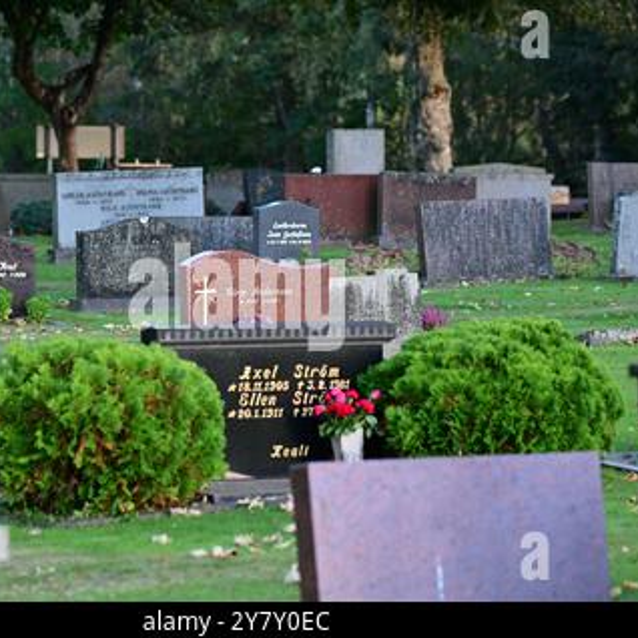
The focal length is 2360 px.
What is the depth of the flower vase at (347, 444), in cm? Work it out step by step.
Endpoints: (358, 427), (358, 461)
Real size ~ 21.3 cm
Apparent size = 461 - 427 = 34 px
Distance from the camera = focal length * real size / apparent size = 2360 * 21.3 / 34 = 1478.5 cm
